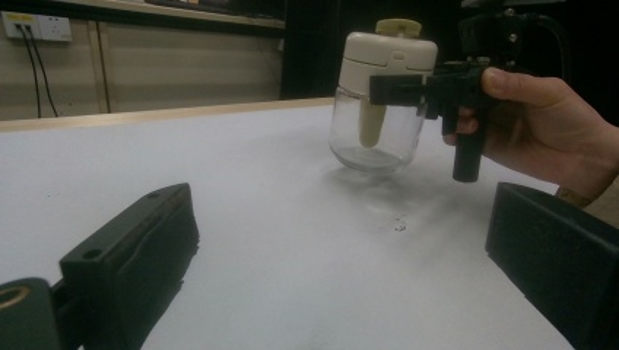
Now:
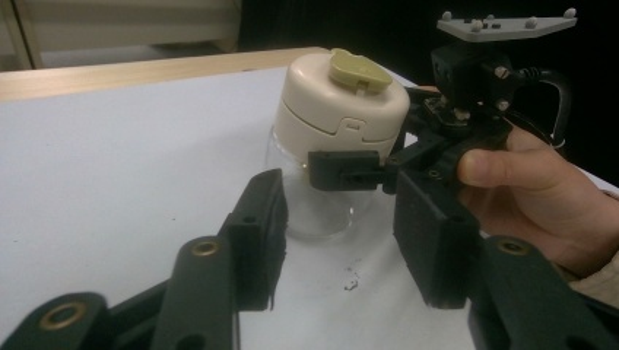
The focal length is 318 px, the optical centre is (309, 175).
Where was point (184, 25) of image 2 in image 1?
[233, 97]
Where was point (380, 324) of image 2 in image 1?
[426, 250]
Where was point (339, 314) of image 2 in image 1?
[392, 242]
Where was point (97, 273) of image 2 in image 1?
[214, 208]
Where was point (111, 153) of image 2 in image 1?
[210, 150]
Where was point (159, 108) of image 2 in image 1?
[238, 127]
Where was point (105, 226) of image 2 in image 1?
[215, 186]
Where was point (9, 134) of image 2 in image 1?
[144, 139]
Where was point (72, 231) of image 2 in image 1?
[194, 187]
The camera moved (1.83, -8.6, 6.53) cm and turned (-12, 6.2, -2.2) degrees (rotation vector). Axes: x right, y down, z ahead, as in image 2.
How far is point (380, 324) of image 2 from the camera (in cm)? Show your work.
Same point in image 1: (426, 250)
Lens distortion: small
With the camera's turn undone = (426, 250) rotated by (12, -6.2, 2.2) degrees = (384, 184)
Disparity in y = 184 - 324 = -140 px
Pixels from centre = 184 - 175 = 9 px
Depth = (focal length · move down - pixels from centre · move ahead) / disparity = (318 · (-8.6) - 9 · 6.53) / (-140) = (-2734.8 - 58.77) / (-140) = -2793.57 / (-140) = 20.0 cm
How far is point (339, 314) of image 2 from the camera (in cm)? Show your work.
Same point in image 1: (392, 242)
Lens distortion: small
With the camera's turn undone = (392, 242) rotated by (12, -6.2, 2.2) degrees = (353, 176)
Disparity in y = 176 - 314 = -138 px
Pixels from centre = 176 - 175 = 1 px
Depth = (focal length · move down - pixels from centre · move ahead) / disparity = (318 · (-8.6) - 1 · 6.53) / (-138) = (-2734.8 - 6.53) / (-138) = -2741.33 / (-138) = 19.9 cm
